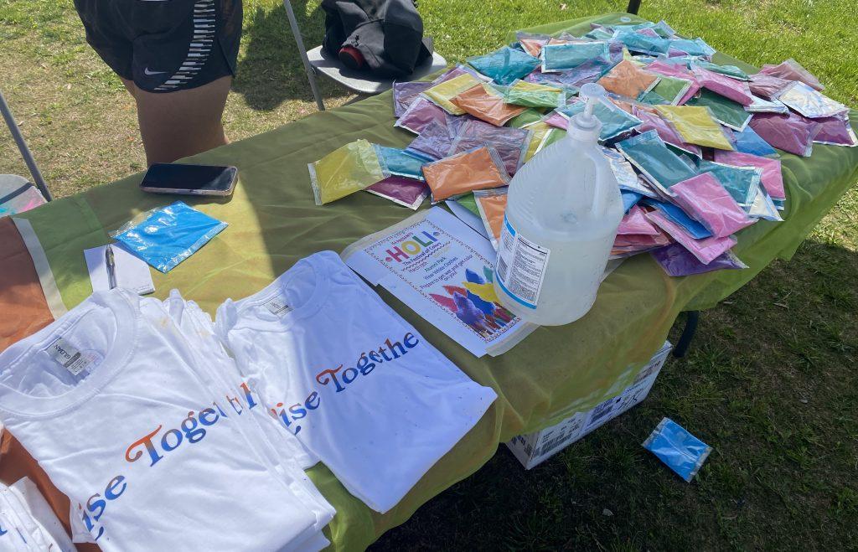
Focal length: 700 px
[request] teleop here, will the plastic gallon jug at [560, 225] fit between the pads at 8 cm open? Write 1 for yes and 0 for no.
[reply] 0
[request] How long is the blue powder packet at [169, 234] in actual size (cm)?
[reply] 15 cm
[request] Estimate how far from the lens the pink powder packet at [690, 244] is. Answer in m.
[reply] 0.96 m
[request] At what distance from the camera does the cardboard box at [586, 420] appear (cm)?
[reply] 120 cm
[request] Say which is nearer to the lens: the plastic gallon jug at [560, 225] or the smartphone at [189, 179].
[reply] the plastic gallon jug
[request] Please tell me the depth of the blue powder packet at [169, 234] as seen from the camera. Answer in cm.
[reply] 97 cm
